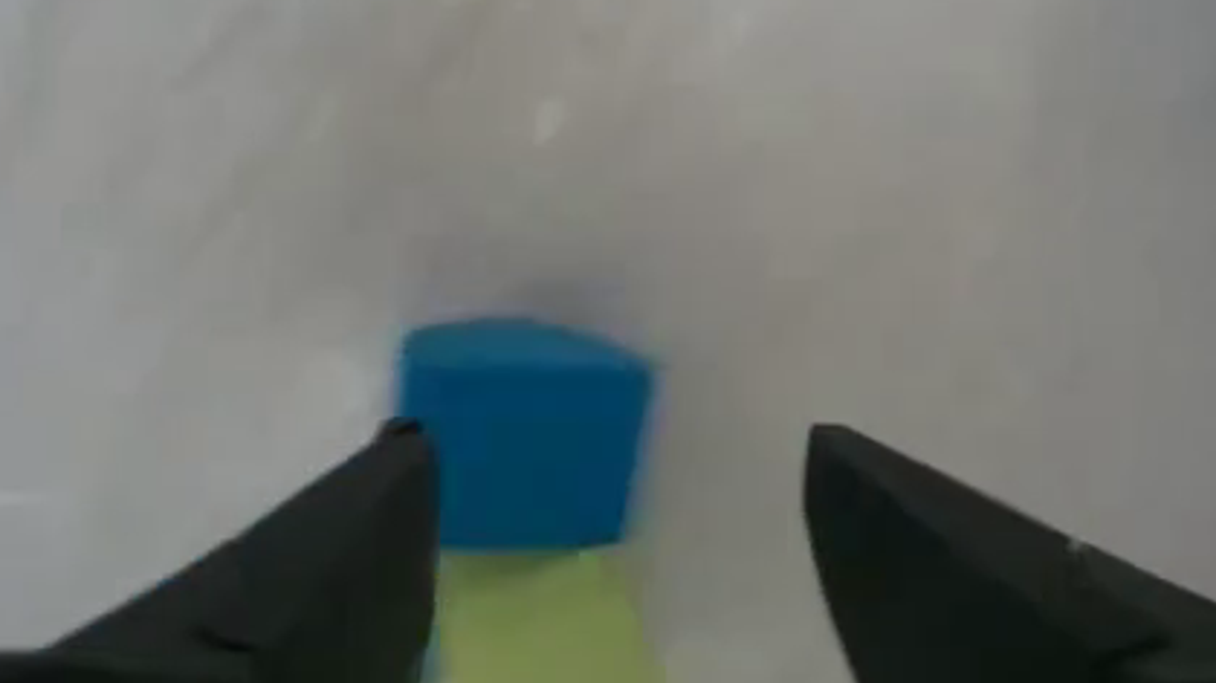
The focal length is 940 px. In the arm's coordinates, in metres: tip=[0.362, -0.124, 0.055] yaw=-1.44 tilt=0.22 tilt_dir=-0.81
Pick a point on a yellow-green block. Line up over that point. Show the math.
Yellow-green block: pixel (548, 669)
Going straight down, the gripper lands at: (596, 416)
Error right in the picture ~ -0.005 m
Error up in the picture ~ -0.042 m
Picture right, in the arm's axes = (cos(yaw), sin(yaw)) = (cos(-1.44), sin(-1.44)) = (0.130, -0.991)
Picture up, in the arm's axes = (-sin(yaw), cos(yaw)) = (0.991, 0.130)
Move = error right * picture right + error up * picture up = -0.005 * (0.130, -0.991) + (-0.042) * (0.991, 0.130) = (-0.042, -0.001) m
Goal = tip + move = (0.362, -0.124) + (-0.042, -0.001) = (0.320, -0.125) m
Distance to move = sqrt((-0.042)**2 + (-0.001)**2) = 0.042 m
Already lined up (within 0.02 m)? 0.042 >= 0.02, so no
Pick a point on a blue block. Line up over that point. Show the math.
Blue block: pixel (525, 435)
Going straight down, the gripper lands at: (596, 416)
Error right in the picture ~ -0.010 m
Error up in the picture ~ -0.003 m
Picture right, in the arm's axes = (cos(yaw), sin(yaw)) = (cos(-1.44), sin(-1.44)) = (0.130, -0.991)
Picture up, in the arm's axes = (-sin(yaw), cos(yaw)) = (0.991, 0.130)
Move = error right * picture right + error up * picture up = -0.010 * (0.130, -0.991) + (-0.003) * (0.991, 0.130) = (-0.004, 0.010) m
Goal = tip + move = (0.362, -0.124) + (-0.004, 0.010) = (0.358, -0.114) m
Distance to move = sqrt((-0.004)**2 + 0.010**2) = 0.011 m
Already lined up (within 0.02 m)? 0.011 < 0.02, so yes
